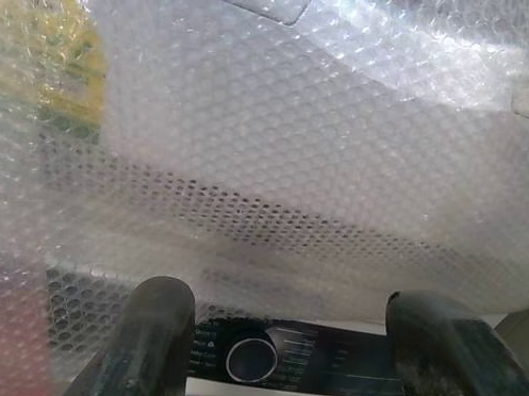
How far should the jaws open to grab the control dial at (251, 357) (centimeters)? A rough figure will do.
5 cm
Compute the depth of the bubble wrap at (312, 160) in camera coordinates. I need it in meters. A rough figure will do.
0.26 m
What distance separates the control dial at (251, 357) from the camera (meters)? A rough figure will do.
0.40 m
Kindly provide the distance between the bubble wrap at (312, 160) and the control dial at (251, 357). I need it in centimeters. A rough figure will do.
21 cm
